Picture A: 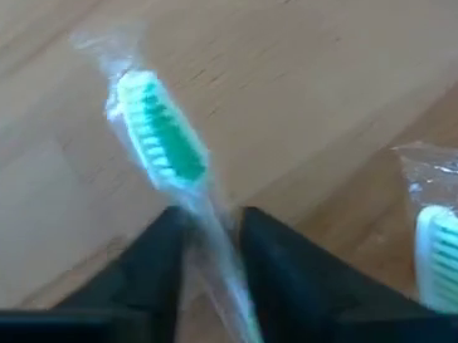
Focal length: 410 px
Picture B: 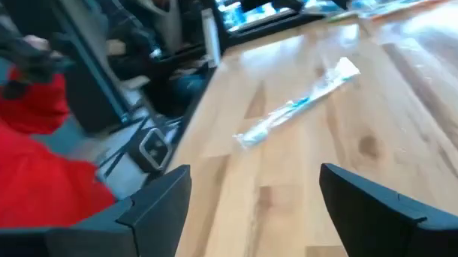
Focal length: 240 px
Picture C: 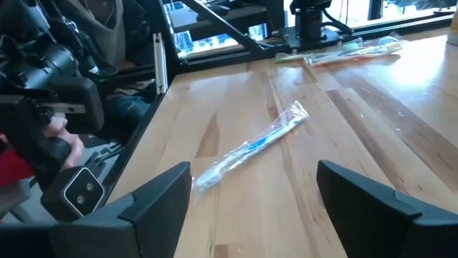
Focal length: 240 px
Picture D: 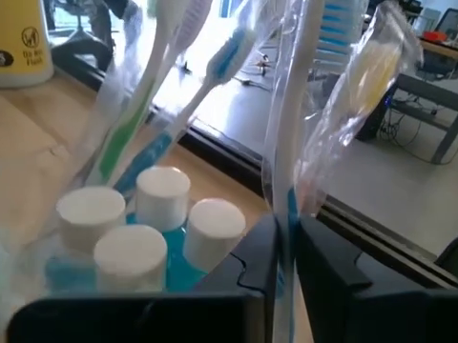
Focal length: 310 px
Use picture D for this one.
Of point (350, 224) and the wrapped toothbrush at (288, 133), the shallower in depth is the wrapped toothbrush at (288, 133).
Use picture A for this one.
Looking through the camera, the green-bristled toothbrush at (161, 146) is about 8.5 cm away.
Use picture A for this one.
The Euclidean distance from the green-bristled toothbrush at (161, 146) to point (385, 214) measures 4.9 cm.
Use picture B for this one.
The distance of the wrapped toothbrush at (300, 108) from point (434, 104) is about 14.3 cm.
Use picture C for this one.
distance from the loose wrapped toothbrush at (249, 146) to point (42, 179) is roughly 23.1 cm
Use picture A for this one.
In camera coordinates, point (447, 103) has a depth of 8.9 cm.
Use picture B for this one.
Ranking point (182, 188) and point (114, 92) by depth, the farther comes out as point (114, 92).
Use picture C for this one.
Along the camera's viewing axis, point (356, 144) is 28.3 cm out.
